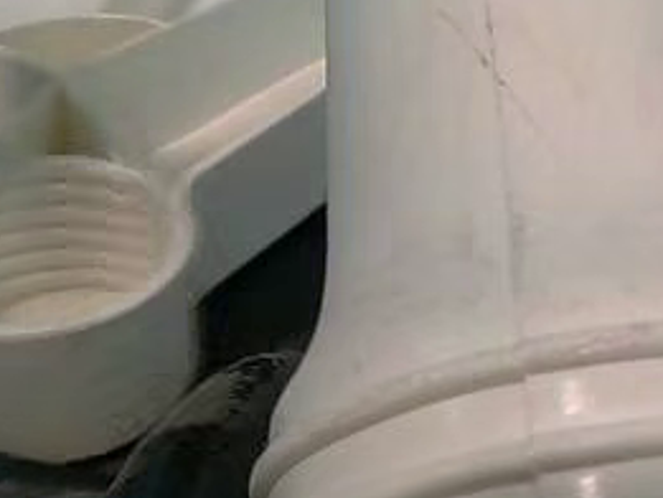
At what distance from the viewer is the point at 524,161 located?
6.7 centimetres

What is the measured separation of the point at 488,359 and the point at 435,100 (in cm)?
2.2

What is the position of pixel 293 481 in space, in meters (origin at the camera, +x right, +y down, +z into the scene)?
(-0.002, 0.014, 0.065)

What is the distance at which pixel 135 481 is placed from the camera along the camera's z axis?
2.81 inches

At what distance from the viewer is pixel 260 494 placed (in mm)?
67

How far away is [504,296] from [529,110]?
0.047 feet

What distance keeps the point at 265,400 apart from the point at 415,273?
0.051 feet

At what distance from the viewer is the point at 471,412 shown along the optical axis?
0.059m

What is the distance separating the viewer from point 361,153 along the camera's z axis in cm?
7.7

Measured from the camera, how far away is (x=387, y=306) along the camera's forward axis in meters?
0.067

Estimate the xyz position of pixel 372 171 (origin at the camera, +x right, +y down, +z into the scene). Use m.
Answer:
(0.003, -0.006, 0.075)

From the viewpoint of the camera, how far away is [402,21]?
7.9cm

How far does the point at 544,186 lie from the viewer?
6.6 cm

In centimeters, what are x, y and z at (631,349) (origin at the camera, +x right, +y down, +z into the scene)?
(1.7, 0.6, 5.9)

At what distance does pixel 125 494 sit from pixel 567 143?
0.038 meters

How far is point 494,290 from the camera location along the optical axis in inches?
2.47
